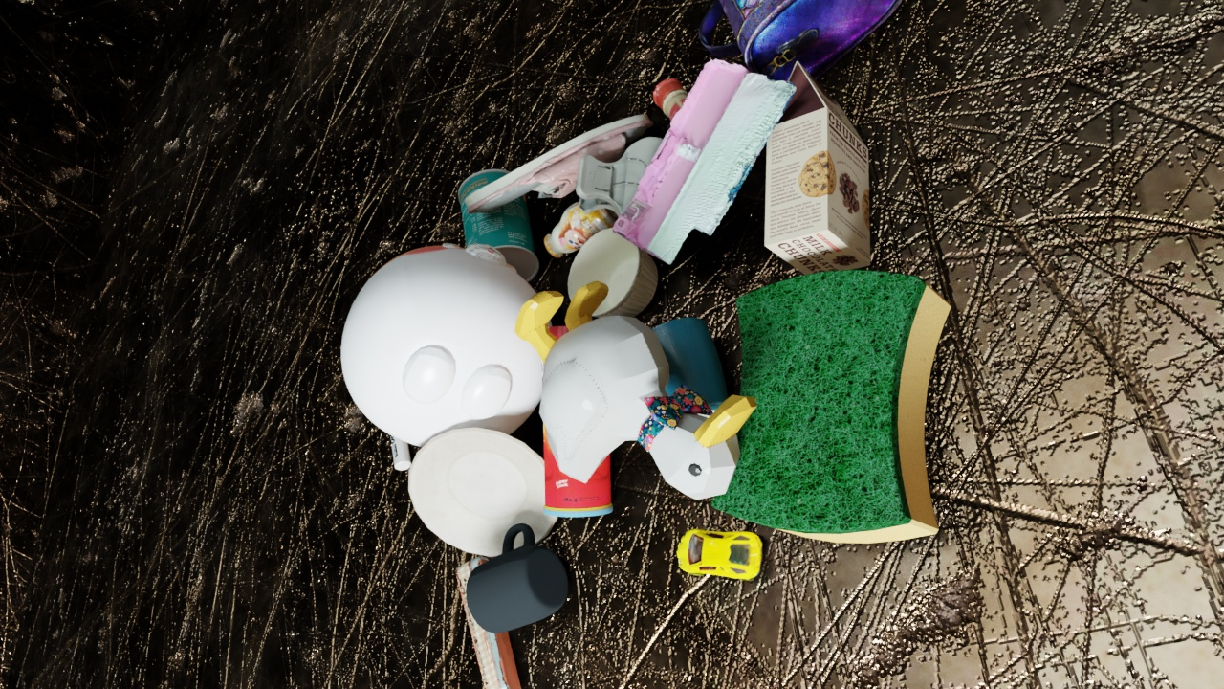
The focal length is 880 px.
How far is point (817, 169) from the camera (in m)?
0.890
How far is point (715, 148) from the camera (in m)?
0.955
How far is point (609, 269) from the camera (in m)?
1.065
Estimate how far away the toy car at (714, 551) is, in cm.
90.4
